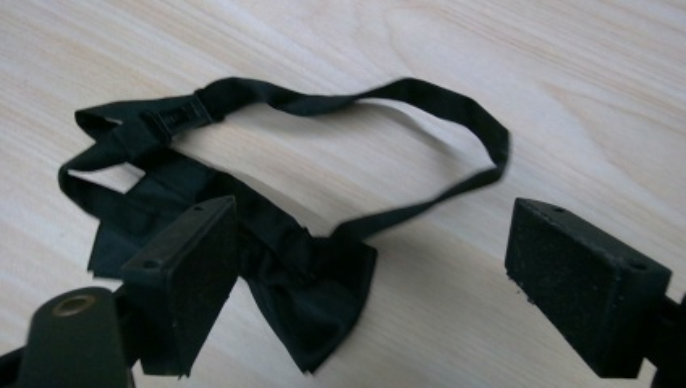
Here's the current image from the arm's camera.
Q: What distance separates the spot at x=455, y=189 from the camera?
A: From the viewpoint of this photo, the spot at x=455, y=189 is 136 mm away.
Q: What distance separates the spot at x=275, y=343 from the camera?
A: From the viewpoint of this photo, the spot at x=275, y=343 is 135 mm away.
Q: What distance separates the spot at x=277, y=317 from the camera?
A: From the viewpoint of this photo, the spot at x=277, y=317 is 130 mm away.
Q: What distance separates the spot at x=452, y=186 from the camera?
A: From the viewpoint of this photo, the spot at x=452, y=186 is 136 mm away.
